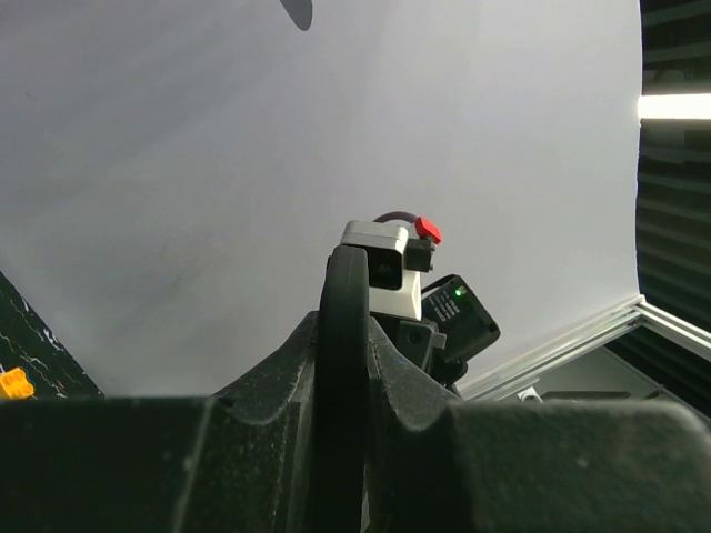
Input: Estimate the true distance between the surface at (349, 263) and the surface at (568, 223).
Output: Roughly 73.2 centimetres
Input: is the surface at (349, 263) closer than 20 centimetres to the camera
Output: Yes
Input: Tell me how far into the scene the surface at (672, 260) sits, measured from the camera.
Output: Roughly 240.6 centimetres
